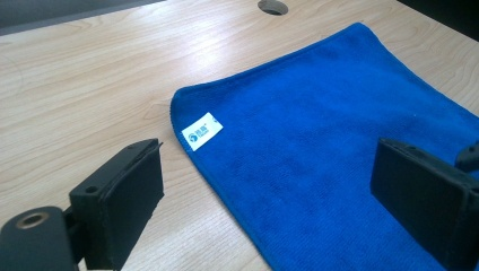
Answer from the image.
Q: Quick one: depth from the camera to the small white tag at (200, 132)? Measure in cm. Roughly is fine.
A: 22 centimetres
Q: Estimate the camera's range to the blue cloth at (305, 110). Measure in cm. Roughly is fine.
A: 26 centimetres
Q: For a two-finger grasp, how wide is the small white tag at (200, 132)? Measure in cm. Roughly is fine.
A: 2 centimetres
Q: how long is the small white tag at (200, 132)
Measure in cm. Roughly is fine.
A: 4 centimetres
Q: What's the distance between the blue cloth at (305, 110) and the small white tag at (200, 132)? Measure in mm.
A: 112 millimetres
